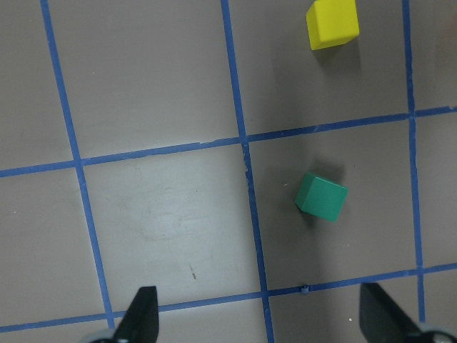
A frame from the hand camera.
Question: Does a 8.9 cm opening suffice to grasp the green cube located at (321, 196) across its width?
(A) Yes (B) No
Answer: A

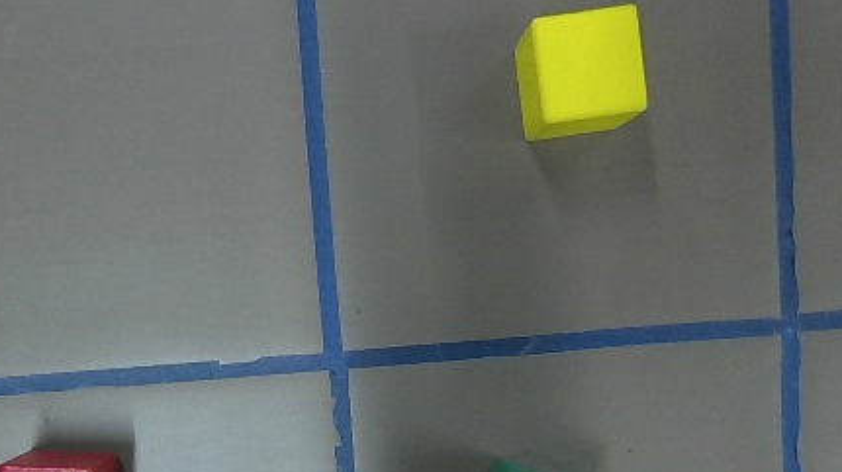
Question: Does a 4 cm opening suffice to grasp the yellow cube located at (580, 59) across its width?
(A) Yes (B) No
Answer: B

